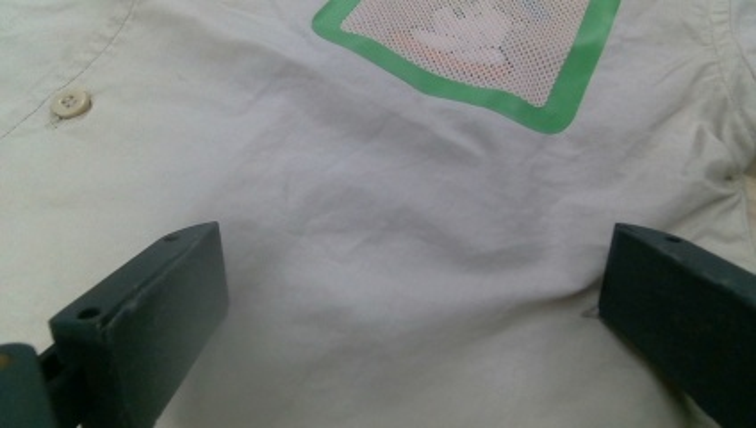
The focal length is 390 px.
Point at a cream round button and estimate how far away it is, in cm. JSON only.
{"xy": [70, 106], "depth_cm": 11.8}
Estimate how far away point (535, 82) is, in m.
0.122
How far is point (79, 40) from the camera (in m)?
0.131
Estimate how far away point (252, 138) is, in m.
0.114
